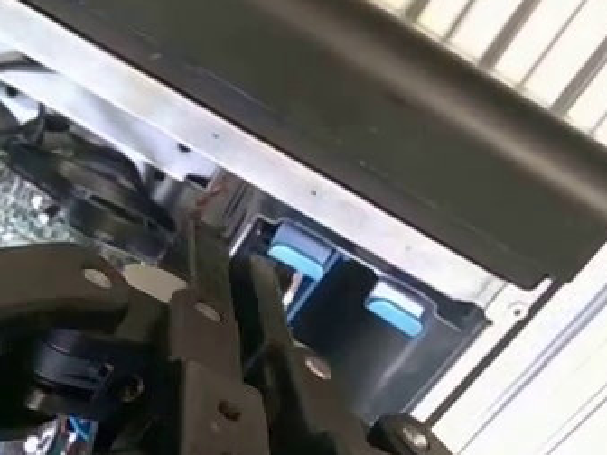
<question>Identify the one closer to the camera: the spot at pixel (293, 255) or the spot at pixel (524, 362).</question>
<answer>the spot at pixel (293, 255)</answer>
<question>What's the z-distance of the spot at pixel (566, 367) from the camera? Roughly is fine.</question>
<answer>38 cm</answer>
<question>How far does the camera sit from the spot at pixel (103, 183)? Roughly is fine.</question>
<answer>34 cm</answer>
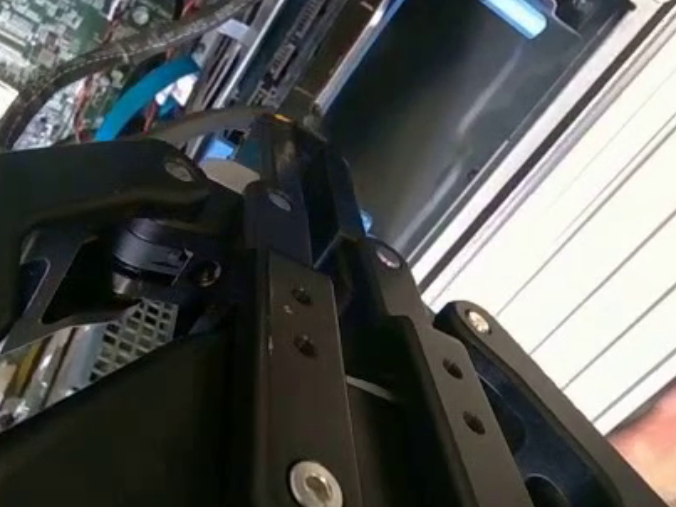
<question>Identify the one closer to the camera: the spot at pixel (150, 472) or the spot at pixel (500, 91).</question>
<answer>the spot at pixel (150, 472)</answer>
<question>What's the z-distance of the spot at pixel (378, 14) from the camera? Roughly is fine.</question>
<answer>17 cm</answer>
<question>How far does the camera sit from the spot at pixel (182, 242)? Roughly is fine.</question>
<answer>11 cm</answer>
